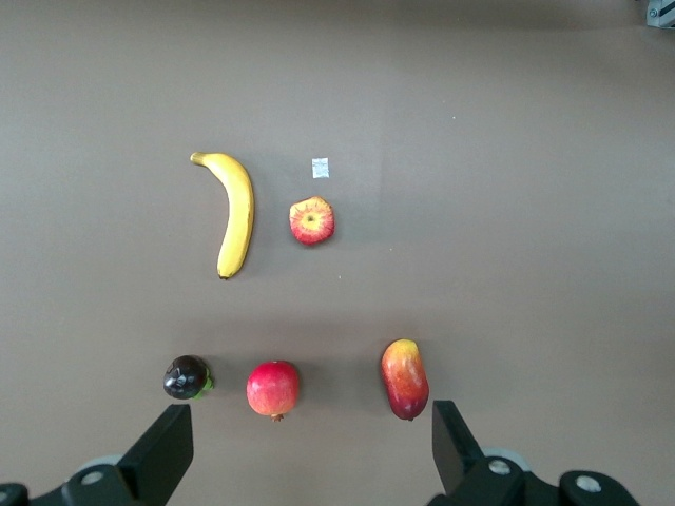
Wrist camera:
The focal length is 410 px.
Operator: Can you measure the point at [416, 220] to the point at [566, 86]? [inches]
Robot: 12.0 inches
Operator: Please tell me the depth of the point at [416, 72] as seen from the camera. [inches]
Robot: 23.9 inches
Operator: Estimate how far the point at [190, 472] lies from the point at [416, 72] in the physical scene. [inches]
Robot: 28.4 inches
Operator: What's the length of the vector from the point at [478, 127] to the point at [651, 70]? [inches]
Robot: 10.9 inches
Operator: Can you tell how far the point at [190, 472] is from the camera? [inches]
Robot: 25.9 inches
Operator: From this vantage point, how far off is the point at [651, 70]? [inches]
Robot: 24.2 inches
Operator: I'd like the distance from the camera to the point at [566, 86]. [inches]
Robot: 24.2 inches
